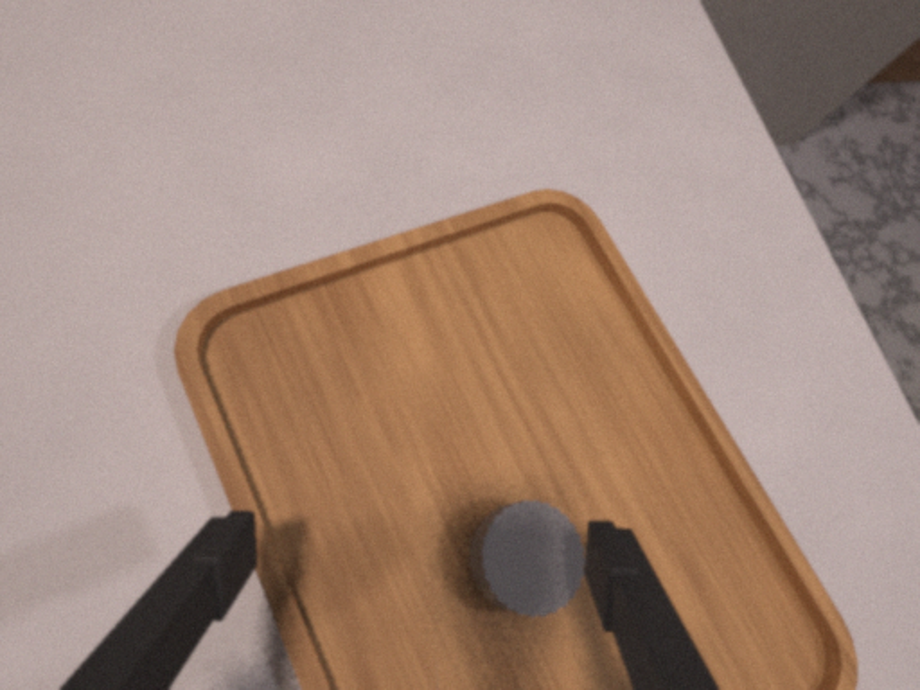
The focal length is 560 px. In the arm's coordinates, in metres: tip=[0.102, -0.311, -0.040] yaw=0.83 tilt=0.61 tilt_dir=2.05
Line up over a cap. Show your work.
Cap: at (527, 557)
Going straight down, the gripper lands at: (395, 545)
Error right in the image ≈ 0.041 m
Error up in the image ≈ -0.002 m
Image right, in the arm's axes = (cos(yaw), sin(yaw)) = (cos(0.83), sin(0.83)) = (0.675, 0.738)
Image up, in the arm's axes = (-sin(yaw), cos(yaw)) = (-0.738, 0.675)
Move = error right × image right + error up × image up = 0.041 × (0.675, 0.738) + (-0.002) × (-0.738, 0.675) = (0.029, 0.029) m
Goal = tip + move = (0.102, -0.311) + (0.029, 0.029) = (0.131, -0.282) m
Distance to move = √(0.029² + 0.029²) = 0.041 m
Lined up before moving (within 0.02 m)? 0.041 ≥ 0.02, so no
